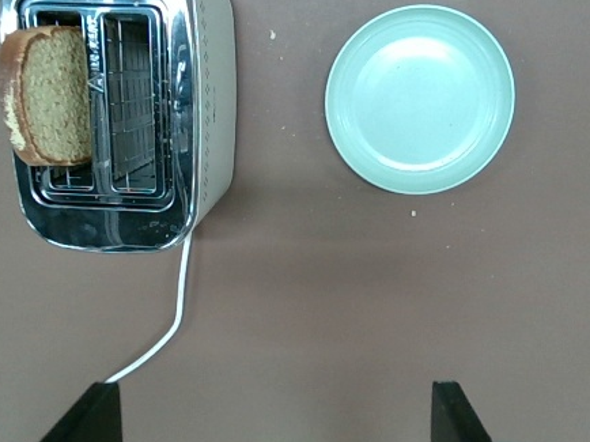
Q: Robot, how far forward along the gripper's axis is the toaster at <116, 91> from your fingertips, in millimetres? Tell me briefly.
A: About 268 millimetres along the axis.
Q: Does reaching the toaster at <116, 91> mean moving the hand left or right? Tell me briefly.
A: Left!
